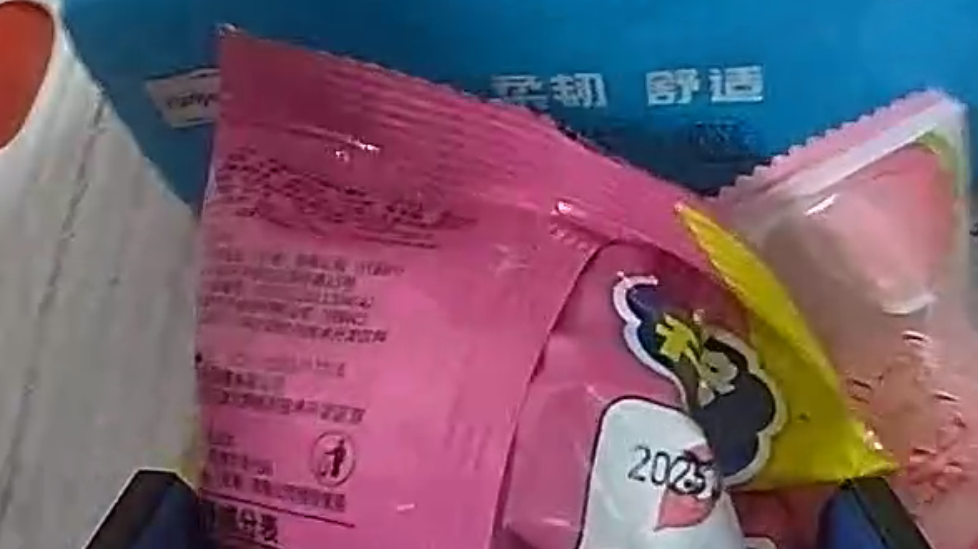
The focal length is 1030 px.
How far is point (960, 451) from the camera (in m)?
0.118
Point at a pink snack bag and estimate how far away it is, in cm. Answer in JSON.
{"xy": [504, 416], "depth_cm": 9.9}
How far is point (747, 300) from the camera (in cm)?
11.0
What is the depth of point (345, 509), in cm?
10.0
